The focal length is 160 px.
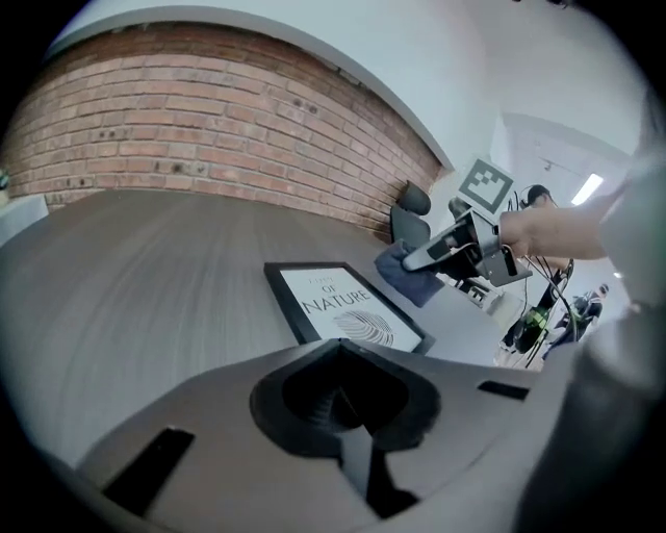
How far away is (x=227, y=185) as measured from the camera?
506 mm

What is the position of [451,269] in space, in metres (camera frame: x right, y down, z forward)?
(0.188, 0.008, 0.227)

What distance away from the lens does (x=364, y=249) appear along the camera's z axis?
0.481 metres

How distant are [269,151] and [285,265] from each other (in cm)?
57.3

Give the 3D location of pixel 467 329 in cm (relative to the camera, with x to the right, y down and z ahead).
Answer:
(26.3, 13.1, 25.0)

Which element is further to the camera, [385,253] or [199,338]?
[385,253]

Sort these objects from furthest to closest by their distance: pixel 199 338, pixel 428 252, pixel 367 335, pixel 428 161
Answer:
pixel 428 161
pixel 428 252
pixel 367 335
pixel 199 338

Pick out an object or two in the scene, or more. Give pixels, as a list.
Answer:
- brick wall (209, 134)

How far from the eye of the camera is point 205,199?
1.364 feet

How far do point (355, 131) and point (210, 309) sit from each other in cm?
88.3

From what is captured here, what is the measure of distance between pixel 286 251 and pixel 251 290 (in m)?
0.135

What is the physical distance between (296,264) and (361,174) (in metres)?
0.745

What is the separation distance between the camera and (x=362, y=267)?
1.141 ft

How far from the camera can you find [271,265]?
8.35 inches

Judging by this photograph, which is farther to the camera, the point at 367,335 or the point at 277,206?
the point at 277,206

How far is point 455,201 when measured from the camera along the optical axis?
0.190m

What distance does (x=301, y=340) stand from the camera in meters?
0.131

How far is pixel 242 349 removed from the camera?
105mm
